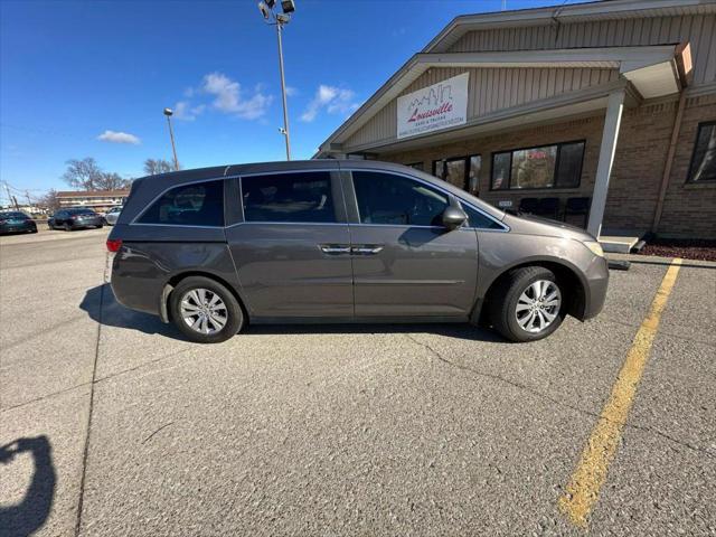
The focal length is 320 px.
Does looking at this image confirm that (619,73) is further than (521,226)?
Yes

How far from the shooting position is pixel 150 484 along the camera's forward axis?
171 cm

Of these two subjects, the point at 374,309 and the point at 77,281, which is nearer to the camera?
the point at 374,309

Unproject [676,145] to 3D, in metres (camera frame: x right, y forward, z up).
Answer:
(7.08, 7.01, 2.73)

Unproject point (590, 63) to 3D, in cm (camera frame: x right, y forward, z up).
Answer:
(418, 568, 370)

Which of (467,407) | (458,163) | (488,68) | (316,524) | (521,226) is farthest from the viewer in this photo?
(458,163)

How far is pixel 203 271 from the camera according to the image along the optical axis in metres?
3.04

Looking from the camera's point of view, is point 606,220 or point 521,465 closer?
point 521,465

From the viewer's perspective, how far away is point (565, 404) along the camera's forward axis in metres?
2.18

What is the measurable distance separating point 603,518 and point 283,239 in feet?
8.87

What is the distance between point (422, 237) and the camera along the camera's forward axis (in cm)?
282

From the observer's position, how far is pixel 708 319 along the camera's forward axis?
3334 millimetres

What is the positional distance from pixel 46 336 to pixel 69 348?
2.14 ft

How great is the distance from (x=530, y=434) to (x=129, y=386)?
302 centimetres

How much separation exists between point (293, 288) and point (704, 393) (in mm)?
3213

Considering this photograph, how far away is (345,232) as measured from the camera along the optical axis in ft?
9.37

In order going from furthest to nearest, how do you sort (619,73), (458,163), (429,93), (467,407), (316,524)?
(458,163) → (429,93) → (619,73) → (467,407) → (316,524)

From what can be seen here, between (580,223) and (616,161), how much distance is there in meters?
1.73

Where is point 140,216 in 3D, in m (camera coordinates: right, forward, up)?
(-2.16, 3.12, 0.52)

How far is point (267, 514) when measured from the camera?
1529 millimetres

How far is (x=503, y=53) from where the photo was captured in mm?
6805

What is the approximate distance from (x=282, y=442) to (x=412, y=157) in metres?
13.6

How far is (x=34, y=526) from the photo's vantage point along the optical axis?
1506 mm
